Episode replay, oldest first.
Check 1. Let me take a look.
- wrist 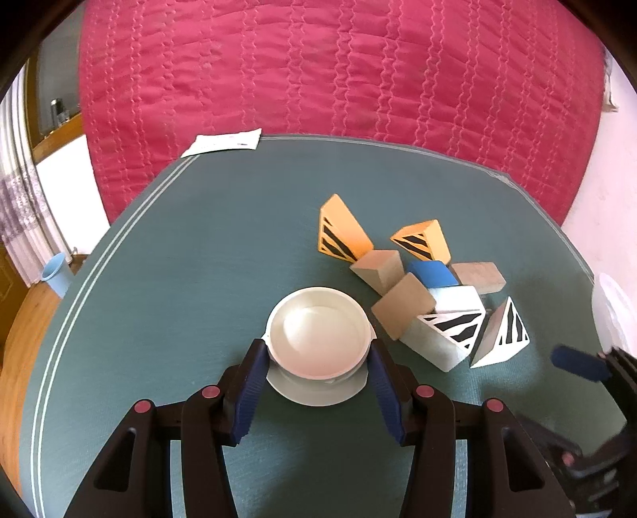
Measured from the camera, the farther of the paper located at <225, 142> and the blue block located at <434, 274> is the paper.
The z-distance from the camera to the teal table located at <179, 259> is 7.6 inches.
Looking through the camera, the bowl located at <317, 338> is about 4.6 inches away.
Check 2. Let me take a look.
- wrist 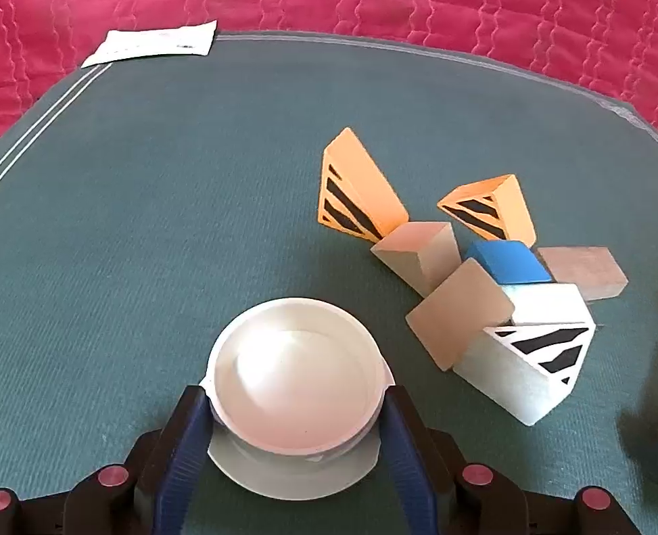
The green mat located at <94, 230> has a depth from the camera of 7.6 inches.
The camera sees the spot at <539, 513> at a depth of 2.7 inches.
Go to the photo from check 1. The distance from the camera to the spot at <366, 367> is 4.6 inches.
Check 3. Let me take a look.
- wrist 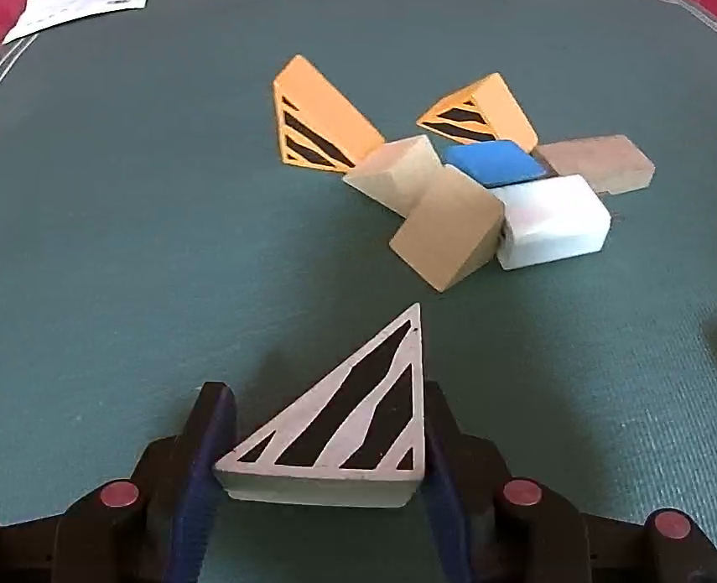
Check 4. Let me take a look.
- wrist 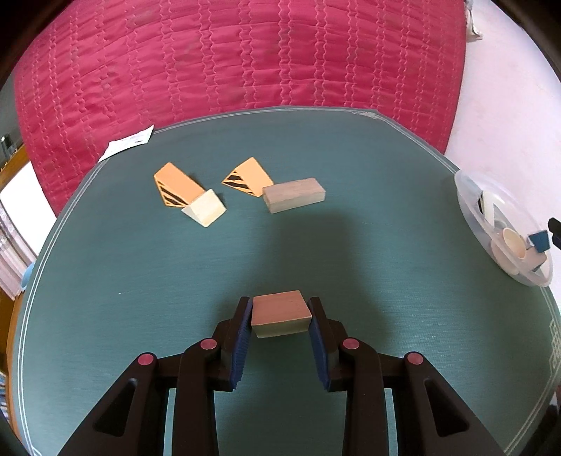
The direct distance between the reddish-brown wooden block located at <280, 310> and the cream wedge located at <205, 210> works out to 5.3 inches.
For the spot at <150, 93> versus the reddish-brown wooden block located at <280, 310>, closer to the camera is the reddish-brown wooden block located at <280, 310>.
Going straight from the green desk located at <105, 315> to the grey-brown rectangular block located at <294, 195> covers 8.4 inches.
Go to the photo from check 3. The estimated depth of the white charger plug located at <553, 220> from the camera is 6.9 inches.
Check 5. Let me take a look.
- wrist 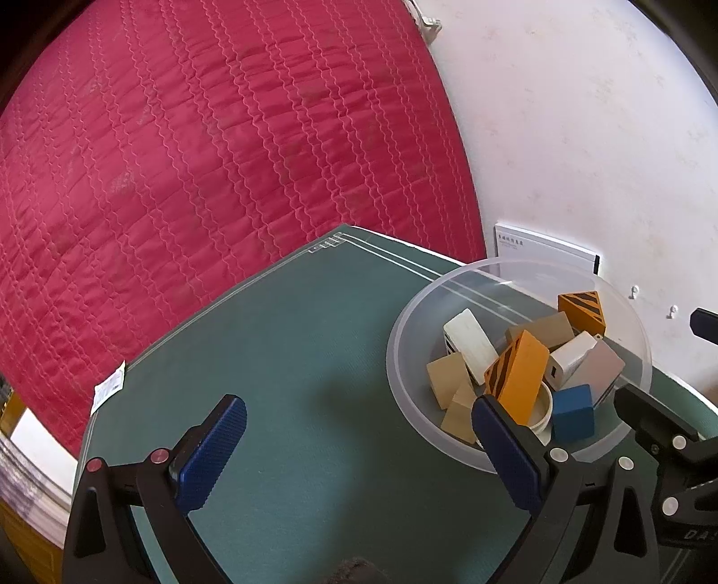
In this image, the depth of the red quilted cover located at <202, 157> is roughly 17.9 inches.
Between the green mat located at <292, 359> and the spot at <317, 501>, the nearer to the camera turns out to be the spot at <317, 501>.
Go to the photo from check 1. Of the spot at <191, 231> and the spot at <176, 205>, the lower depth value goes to the spot at <191, 231>.
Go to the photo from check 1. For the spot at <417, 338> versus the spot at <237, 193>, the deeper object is the spot at <237, 193>.
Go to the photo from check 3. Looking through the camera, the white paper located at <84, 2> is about 15.6 inches away.
